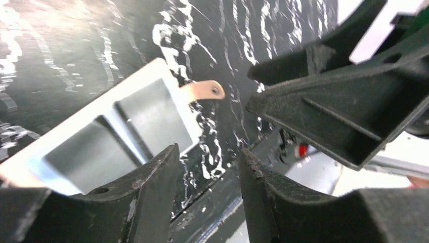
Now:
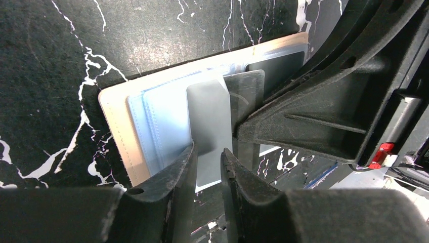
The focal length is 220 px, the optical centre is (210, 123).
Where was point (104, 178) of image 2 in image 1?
hidden
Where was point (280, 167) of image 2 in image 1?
[207, 175]
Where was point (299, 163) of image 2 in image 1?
[227, 170]
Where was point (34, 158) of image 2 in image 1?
out of view
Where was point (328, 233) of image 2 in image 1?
on the gripper
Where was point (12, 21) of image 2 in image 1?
out of view
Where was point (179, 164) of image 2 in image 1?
on the gripper
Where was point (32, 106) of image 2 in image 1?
out of view
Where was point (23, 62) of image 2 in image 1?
out of view
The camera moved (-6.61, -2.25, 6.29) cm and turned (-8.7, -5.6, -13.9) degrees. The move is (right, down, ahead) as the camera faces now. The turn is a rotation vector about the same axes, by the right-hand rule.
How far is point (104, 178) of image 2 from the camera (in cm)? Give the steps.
Same point in image 1: hidden, so can't triangulate
Depth by eye ≈ 13.0 cm
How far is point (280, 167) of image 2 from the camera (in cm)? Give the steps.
Same point in image 1: (207, 175)
Lens distortion: small
Without the rotation = (207, 175) rotated by (8.7, 5.6, 13.9) degrees = (220, 141)
Disparity in x = 220 - 280 = -60 px
Pixels from centre = 220 - 210 = 10 px
Depth = (focal length × move right - pixels from centre × move ahead) / disparity = (220 × (-6.61) - 10 × 6.29) / (-60) = (-1454.2 - 62.9) / (-60) = -1517.1 / (-60) = 25.3 cm
